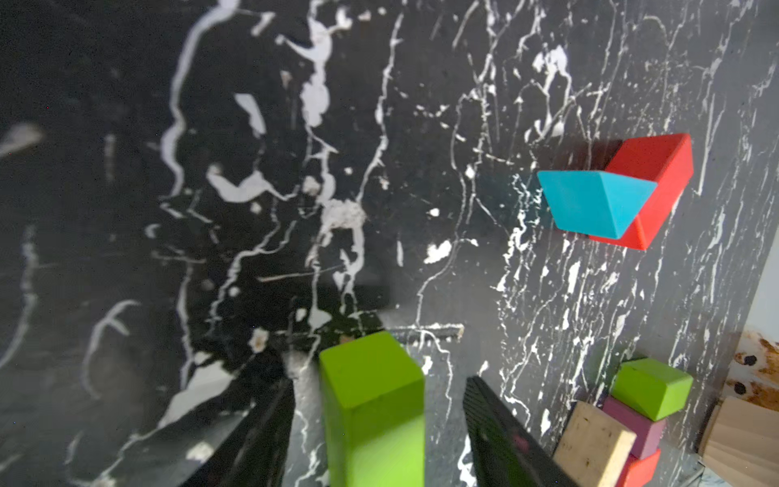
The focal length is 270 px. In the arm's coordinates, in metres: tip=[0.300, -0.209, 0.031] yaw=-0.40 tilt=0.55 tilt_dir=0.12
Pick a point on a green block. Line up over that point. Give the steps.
Green block: pixel (371, 404)
Spot straight below the gripper: (381, 393)
Gap right in the image ≈ -0.009 m
Gap up in the image ≈ 0.007 m (measured parallel to the ground, though from here the point appears below the landing spot)
Image right, in the arm's axes = (cos(yaw), sin(yaw)) = (cos(-0.40), sin(-0.40)) = (0.921, -0.389)
Image up, in the arm's axes = (-sin(yaw), cos(yaw)) = (0.389, 0.921)
Move = gap right * image right + gap up * image up = -0.009 * (0.921, -0.389) + 0.007 * (0.389, 0.921) = (-0.006, 0.010) m
Goal = tip + move = (0.300, -0.209) + (-0.006, 0.010) = (0.294, -0.199) m
Distance to move = sqrt((-0.006)^2 + 0.010^2) = 0.012 m
Lined up to begin with (within 0.02 m)? 0.012 < 0.02, so yes
